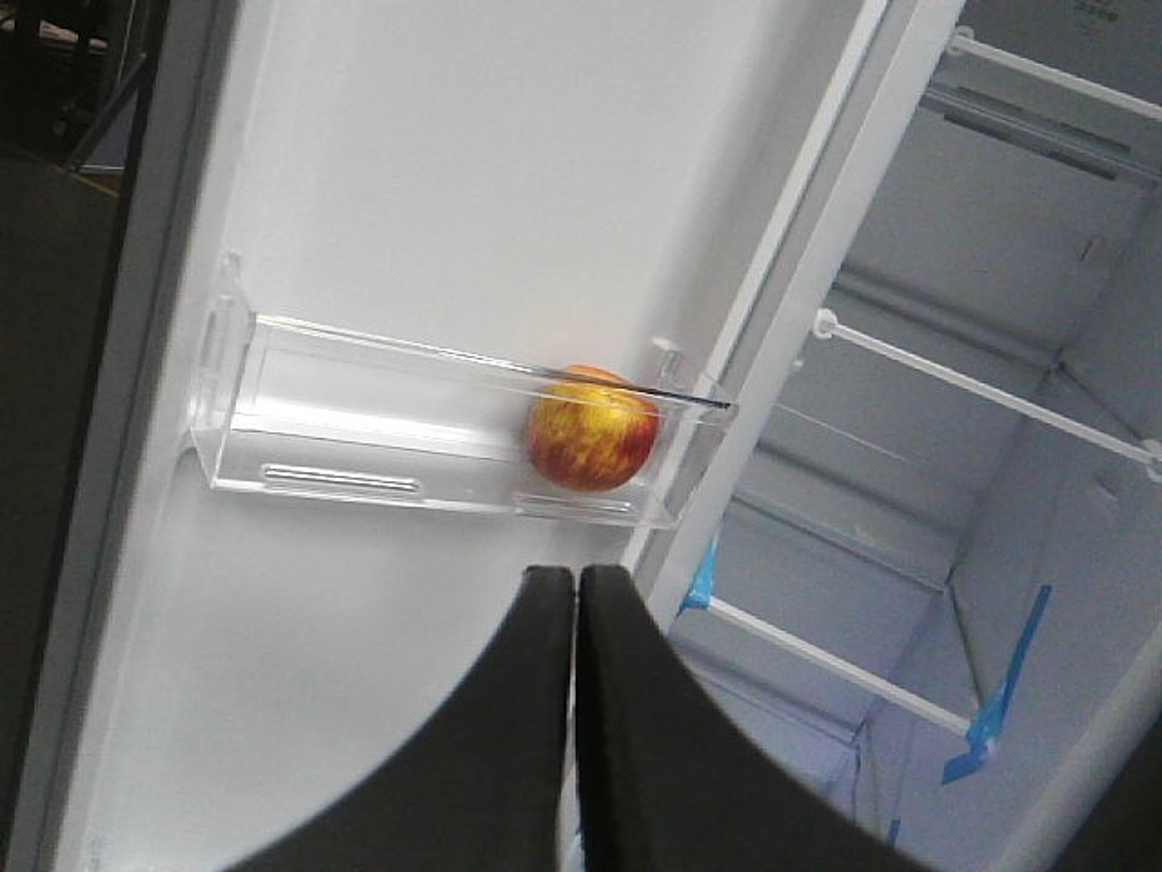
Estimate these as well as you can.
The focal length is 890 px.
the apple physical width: 71 mm
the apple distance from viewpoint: 491 mm
